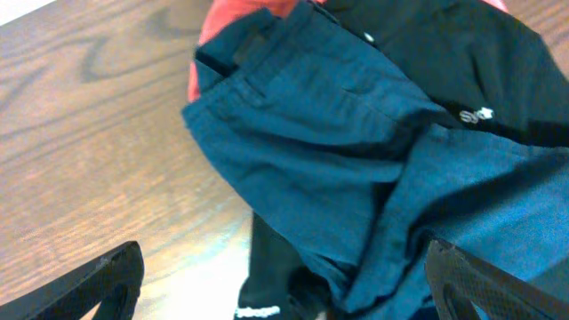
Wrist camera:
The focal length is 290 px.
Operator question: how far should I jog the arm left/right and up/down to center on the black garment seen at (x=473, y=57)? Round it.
8 inches right and 2 inches up
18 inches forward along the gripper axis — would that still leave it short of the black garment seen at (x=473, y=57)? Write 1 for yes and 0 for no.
0
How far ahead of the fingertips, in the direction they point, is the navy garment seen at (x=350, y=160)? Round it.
7 inches
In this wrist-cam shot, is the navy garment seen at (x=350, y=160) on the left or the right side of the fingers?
right
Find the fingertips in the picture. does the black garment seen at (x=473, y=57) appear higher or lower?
higher
